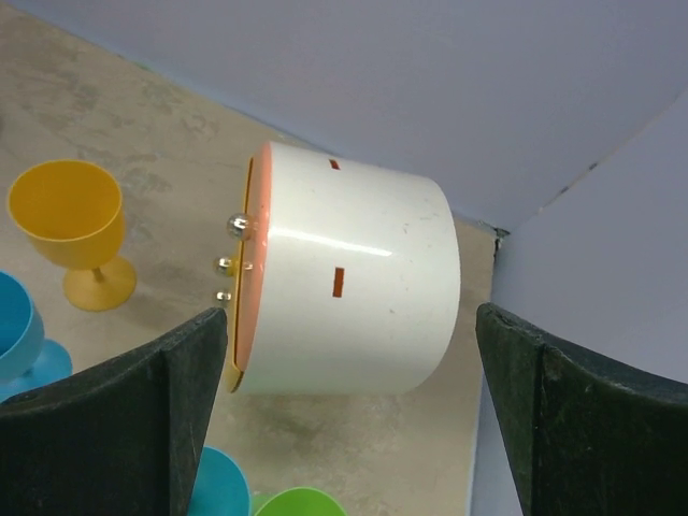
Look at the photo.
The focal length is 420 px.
Query: Which direction, left or right, is a sideways-moving arm going if it passes over the blue cup seen at (220, 488) before the yellow cup seen at (66, 201)? Format: JSON
Result: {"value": "left"}
Query: If a tool sweeps the blue cup seen at (220, 488) leftward in the camera image, does the blue cup seen at (220, 488) get closer to the yellow cup seen at (66, 201)? Format: JSON
Result: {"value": "yes"}
